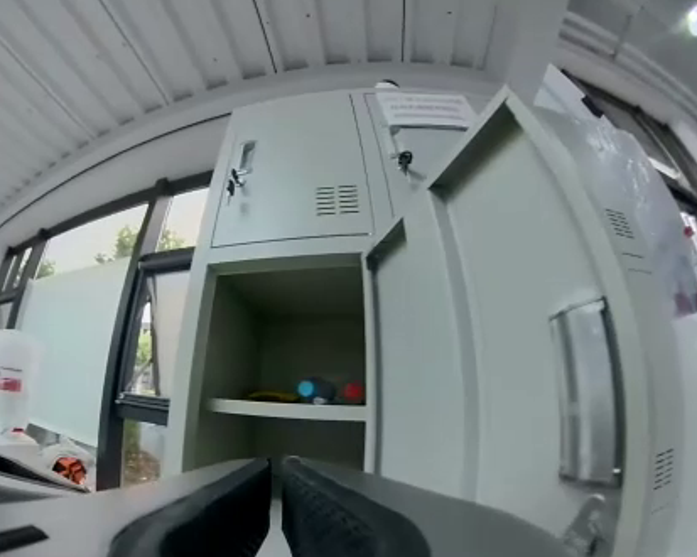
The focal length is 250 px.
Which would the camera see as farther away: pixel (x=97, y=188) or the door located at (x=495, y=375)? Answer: pixel (x=97, y=188)
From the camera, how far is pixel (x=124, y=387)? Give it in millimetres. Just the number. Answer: 885
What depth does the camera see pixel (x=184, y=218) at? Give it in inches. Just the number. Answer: 56.7
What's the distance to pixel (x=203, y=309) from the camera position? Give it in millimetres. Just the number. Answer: 341
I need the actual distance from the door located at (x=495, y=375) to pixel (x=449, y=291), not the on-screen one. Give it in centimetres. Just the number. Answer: 7.4
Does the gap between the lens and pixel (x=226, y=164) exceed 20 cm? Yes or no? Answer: Yes
